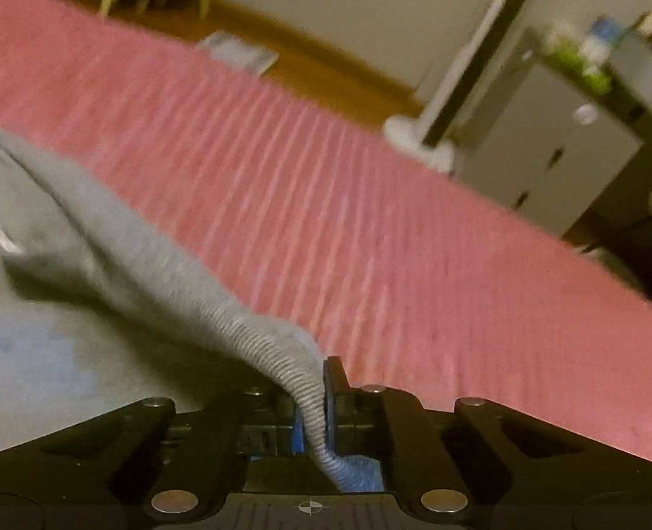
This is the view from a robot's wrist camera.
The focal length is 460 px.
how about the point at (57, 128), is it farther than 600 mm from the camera no
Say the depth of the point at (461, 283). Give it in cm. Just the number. 33.8
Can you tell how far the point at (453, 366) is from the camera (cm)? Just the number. 28.5
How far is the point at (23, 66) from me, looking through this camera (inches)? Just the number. 11.8
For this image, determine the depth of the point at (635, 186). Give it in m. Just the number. 1.180
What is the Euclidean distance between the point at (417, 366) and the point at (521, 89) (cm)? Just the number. 110.2
